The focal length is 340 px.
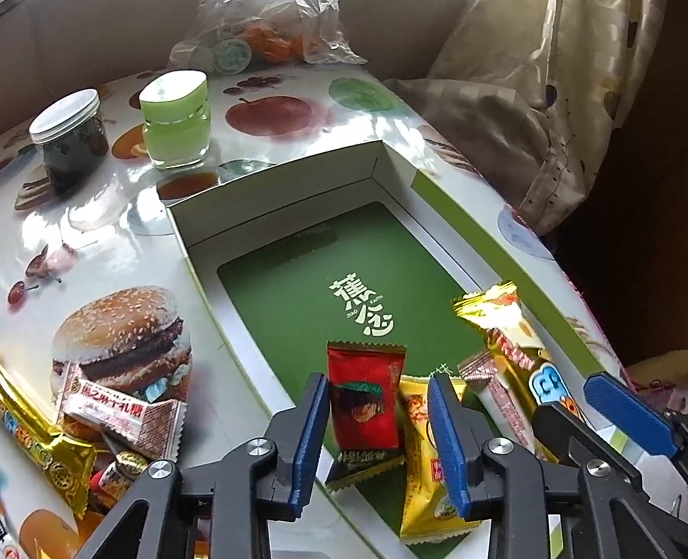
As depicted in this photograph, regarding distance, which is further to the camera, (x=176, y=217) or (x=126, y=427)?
(x=176, y=217)

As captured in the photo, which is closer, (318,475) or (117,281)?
(318,475)

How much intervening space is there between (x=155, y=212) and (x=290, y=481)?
0.653ft

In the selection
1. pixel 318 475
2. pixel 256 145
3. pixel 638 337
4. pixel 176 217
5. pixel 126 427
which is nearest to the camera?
pixel 126 427

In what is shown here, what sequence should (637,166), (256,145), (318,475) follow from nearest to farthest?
(318,475), (256,145), (637,166)

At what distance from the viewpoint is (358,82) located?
1.144 ft

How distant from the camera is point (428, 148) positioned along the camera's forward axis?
11.04 inches

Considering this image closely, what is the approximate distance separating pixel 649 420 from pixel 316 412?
0.468 feet

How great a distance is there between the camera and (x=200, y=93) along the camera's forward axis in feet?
0.642

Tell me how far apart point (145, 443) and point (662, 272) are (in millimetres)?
921

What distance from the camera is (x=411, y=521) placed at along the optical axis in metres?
0.109

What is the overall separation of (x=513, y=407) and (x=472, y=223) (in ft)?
0.348

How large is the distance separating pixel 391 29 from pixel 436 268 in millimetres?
525

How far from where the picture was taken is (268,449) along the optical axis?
0.076 meters

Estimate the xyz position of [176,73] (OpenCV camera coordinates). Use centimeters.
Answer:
(-13.1, -15.8, 19.7)

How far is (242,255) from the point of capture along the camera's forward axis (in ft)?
0.610

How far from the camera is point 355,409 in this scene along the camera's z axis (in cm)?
11.7

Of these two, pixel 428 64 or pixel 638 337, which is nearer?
pixel 428 64

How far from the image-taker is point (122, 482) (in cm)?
9.3

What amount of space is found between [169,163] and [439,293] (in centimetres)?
21.4

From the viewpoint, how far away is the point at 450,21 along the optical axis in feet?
1.593

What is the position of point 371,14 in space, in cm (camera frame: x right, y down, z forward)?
(3.3, -45.9, 44.2)

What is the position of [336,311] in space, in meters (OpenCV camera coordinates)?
(-0.004, 0.017, 0.175)
